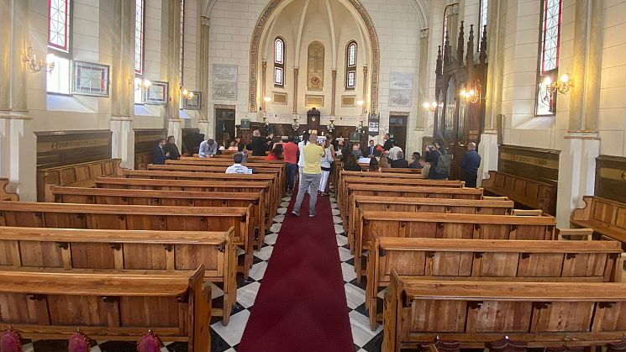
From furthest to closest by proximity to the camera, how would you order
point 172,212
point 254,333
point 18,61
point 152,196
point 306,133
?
point 306,133 > point 18,61 > point 152,196 > point 172,212 > point 254,333

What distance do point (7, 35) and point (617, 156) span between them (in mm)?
9707

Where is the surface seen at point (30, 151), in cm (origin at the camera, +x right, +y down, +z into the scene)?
(-469, -40, 743)

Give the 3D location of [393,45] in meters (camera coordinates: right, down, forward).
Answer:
(3.95, -6.35, 20.76)

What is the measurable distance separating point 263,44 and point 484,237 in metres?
19.8

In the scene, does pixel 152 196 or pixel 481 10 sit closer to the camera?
pixel 152 196

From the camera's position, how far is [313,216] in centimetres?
803

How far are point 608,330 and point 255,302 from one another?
2.95 meters

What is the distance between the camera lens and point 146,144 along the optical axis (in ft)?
43.9

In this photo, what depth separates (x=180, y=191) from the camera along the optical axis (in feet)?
19.5

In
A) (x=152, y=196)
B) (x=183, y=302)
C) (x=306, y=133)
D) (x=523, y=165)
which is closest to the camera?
(x=183, y=302)

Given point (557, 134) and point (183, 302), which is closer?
point (183, 302)

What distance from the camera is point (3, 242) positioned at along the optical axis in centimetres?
383

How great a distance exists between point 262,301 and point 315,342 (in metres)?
0.96

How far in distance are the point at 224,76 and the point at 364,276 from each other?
17524 mm

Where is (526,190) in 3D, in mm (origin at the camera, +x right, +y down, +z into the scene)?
(4547, 305, 8887)

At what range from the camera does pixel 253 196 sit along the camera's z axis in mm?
5747

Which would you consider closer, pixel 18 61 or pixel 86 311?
pixel 86 311

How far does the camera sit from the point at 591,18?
6.81 metres

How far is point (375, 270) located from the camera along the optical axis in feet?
12.2

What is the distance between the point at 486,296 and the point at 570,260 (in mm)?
1691

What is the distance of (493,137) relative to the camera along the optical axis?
34.8ft

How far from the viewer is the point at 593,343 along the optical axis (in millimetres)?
2669
